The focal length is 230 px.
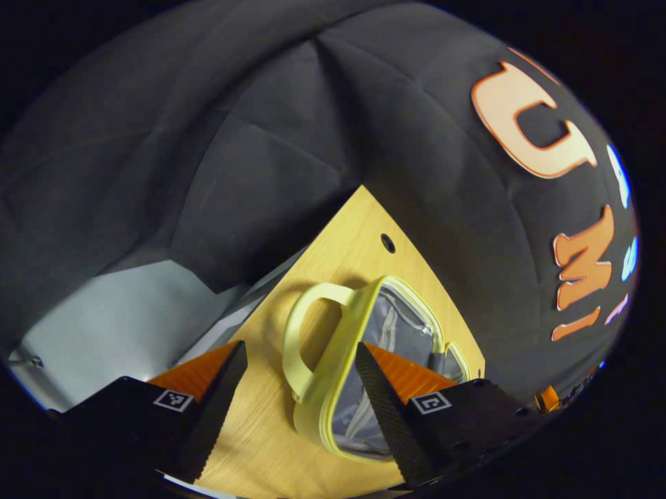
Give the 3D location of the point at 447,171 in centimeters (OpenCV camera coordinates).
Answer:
(29.1, -21.7, 46.8)

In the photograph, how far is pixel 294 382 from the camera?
15.5cm

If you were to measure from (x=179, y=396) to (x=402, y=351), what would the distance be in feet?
1.08

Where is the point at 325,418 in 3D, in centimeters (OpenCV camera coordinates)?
(0.0, 15.1, 12.6)

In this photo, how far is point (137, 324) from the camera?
0.52m

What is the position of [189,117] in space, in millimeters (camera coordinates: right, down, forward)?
(-293, -330, 319)

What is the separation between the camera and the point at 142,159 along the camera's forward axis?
31.0cm

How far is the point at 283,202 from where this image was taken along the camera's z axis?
616mm

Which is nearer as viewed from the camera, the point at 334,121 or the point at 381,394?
the point at 381,394

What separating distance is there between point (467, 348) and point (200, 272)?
43.64 inches

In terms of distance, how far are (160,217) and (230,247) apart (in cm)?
26.8

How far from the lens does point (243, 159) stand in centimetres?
49.9

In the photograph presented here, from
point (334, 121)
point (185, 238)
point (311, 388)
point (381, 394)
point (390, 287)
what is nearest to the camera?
point (381, 394)

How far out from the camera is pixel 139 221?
46.5cm

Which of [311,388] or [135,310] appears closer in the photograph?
[311,388]

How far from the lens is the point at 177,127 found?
0.32 meters

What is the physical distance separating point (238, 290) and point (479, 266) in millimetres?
896

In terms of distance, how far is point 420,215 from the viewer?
0.58m

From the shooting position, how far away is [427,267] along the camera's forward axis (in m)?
0.65

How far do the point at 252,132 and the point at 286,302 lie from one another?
47.1 centimetres

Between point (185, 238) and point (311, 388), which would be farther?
point (185, 238)

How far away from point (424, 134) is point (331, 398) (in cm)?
56.6

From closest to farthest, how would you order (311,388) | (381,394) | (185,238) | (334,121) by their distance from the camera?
(381,394), (311,388), (334,121), (185,238)
